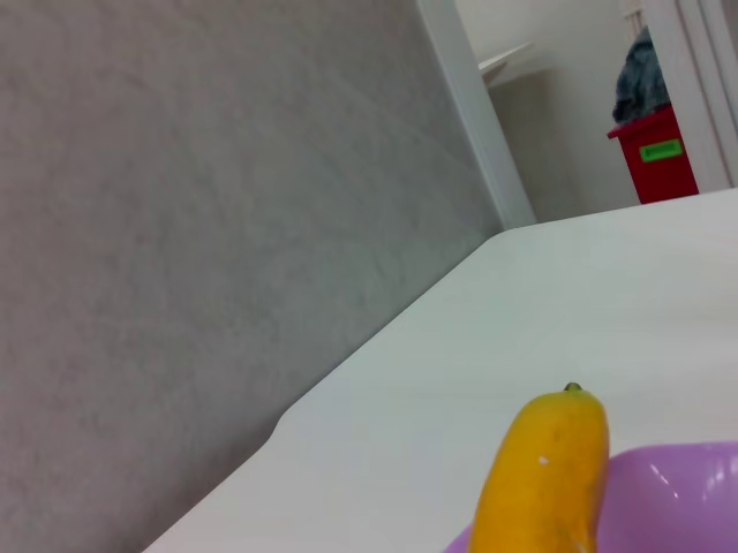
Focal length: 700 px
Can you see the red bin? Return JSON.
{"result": true}

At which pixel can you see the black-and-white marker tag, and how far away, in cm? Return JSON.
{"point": null, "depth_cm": null}

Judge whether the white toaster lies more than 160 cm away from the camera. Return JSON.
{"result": null}

